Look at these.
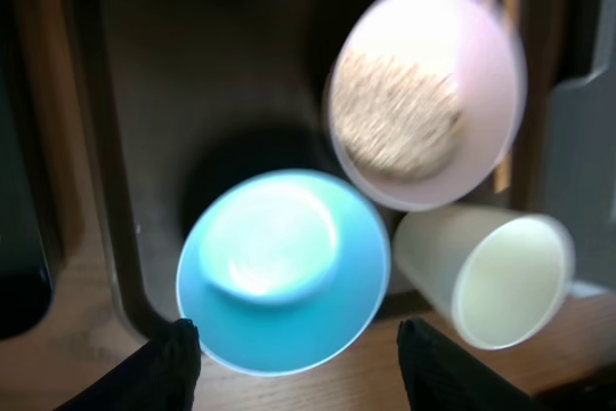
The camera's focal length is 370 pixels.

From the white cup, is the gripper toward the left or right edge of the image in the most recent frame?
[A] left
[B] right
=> [A] left
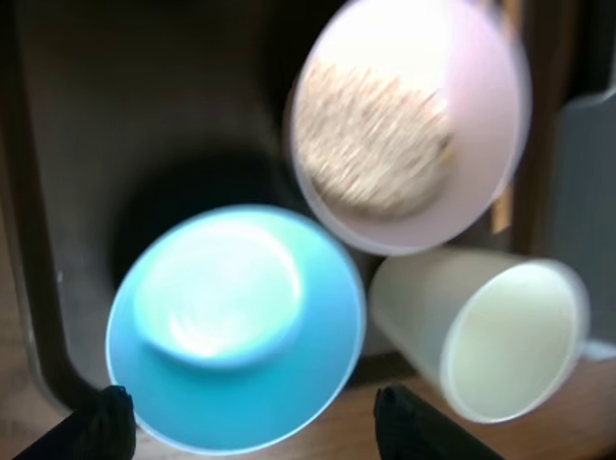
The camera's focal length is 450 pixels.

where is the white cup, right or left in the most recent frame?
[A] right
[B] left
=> [A] right
